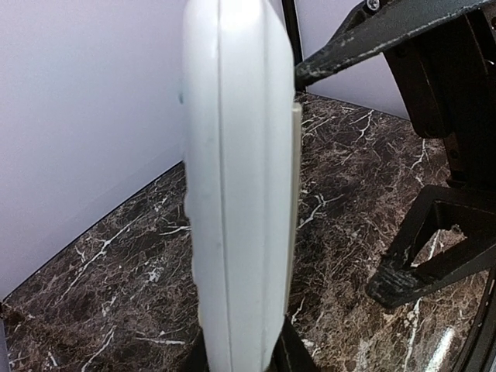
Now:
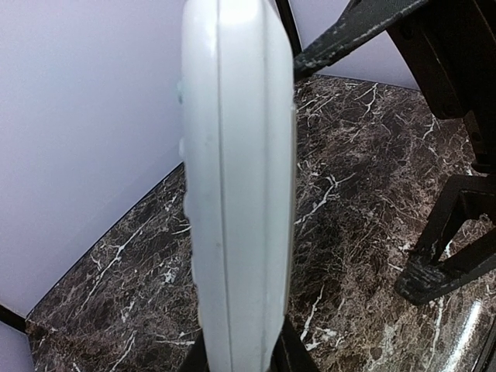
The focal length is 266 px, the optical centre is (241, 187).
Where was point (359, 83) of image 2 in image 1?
[355, 108]
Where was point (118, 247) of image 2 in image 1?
[104, 242]
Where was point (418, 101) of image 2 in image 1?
[411, 132]
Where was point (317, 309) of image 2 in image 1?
[296, 320]
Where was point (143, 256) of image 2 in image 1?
[129, 253]
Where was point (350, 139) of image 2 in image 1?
[342, 161]
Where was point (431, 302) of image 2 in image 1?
[405, 321]
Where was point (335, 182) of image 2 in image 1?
[324, 201]
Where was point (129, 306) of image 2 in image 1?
[110, 301]
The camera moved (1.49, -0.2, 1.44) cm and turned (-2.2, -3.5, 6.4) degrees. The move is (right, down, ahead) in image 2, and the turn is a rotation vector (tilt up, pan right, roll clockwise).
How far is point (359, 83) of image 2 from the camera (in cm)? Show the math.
In image 1: (355, 108)
Lens distortion: too large to triangulate
Estimated depth ≈ 66.4 cm
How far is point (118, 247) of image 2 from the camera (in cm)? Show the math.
In image 1: (104, 242)
Lens distortion: too large to triangulate
Estimated depth ≈ 52.9 cm
